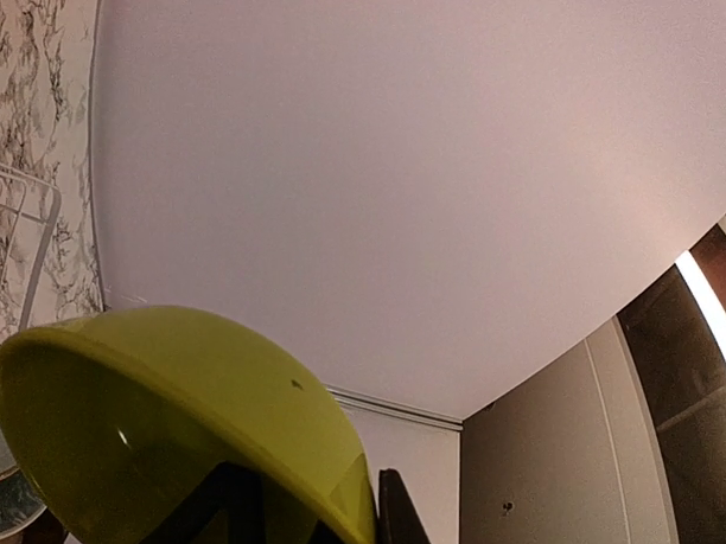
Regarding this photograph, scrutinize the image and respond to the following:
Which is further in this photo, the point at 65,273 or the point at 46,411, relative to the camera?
the point at 65,273

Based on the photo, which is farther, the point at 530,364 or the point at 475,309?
the point at 530,364

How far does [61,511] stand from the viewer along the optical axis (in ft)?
0.292

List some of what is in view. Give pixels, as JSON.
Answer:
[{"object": "lime-green bowl", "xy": [182, 424]}]

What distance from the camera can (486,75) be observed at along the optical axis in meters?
0.412

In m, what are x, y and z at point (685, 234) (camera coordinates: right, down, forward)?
(0.551, -0.067, 0.531)

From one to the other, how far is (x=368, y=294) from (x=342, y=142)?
28.7 cm

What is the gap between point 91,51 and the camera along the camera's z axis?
0.366 meters

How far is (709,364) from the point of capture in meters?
1.355

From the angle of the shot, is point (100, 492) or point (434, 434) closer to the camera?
point (100, 492)

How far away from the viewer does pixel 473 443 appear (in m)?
2.374

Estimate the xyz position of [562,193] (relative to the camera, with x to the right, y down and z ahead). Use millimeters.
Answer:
(284, -112, 514)

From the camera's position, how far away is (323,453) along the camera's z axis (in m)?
0.070

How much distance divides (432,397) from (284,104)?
2.502 ft

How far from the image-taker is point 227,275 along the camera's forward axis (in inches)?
26.83

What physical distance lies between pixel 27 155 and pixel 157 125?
18.6 centimetres

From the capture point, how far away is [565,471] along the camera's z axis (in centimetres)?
159.6

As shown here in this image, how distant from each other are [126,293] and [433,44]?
73.1 centimetres
